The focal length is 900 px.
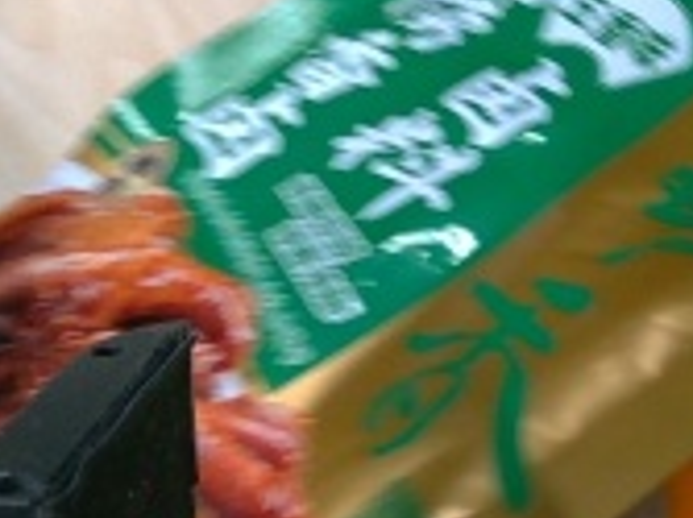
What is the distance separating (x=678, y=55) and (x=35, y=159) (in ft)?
0.52

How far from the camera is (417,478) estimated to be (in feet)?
0.46

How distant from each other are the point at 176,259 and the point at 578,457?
0.309 ft

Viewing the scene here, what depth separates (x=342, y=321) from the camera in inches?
6.47

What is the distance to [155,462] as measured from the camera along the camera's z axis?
0.282ft

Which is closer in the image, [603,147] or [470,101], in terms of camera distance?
[603,147]

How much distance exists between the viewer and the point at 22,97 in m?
0.24

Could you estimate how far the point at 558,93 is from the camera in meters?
0.18

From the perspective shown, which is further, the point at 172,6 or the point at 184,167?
the point at 172,6

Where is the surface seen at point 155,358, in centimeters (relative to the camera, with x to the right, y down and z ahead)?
(-1.9, 1.0, 9.0)

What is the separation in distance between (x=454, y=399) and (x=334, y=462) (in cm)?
2.3

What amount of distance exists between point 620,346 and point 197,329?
0.263ft

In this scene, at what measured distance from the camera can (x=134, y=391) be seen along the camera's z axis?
8.3 centimetres

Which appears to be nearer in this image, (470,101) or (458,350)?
(458,350)

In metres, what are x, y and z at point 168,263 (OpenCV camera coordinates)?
(-0.036, 0.001, 0.189)

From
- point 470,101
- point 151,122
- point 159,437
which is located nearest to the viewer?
point 159,437

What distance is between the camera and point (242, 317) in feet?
0.56

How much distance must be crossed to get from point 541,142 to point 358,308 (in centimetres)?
4.8

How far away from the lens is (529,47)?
19.0 cm

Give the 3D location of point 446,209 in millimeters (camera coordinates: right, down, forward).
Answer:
(19, -9, 171)

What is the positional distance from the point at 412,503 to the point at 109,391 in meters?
0.07

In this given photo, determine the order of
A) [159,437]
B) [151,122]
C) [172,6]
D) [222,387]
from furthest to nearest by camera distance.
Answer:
1. [172,6]
2. [151,122]
3. [222,387]
4. [159,437]

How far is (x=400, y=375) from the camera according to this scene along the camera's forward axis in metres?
0.15
